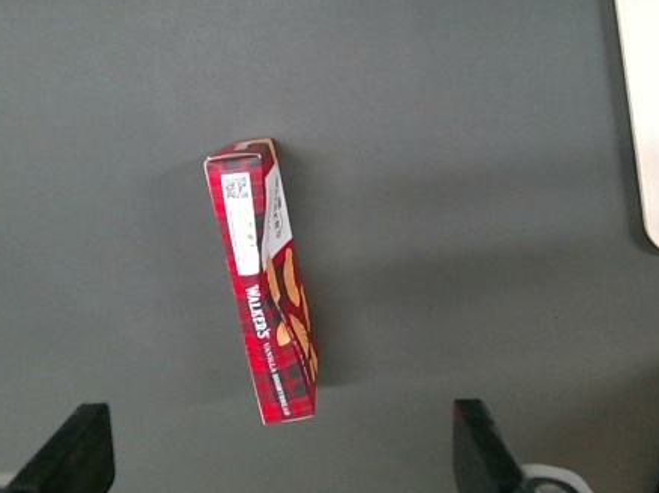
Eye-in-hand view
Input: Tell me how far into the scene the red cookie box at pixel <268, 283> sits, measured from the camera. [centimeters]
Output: 44.4 centimeters.
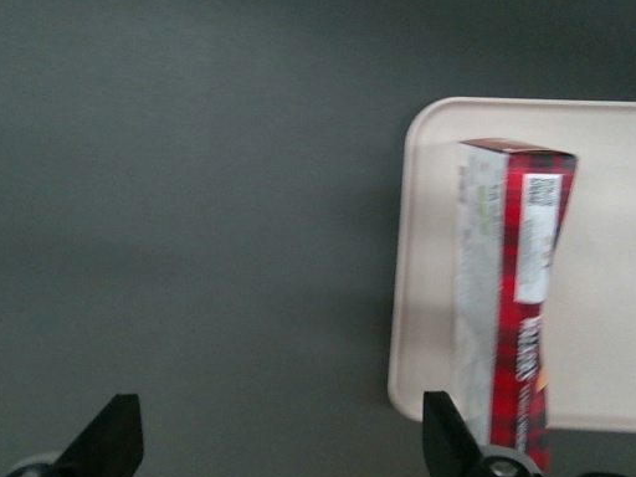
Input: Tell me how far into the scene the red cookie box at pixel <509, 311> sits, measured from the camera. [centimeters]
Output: 28.8 centimeters.
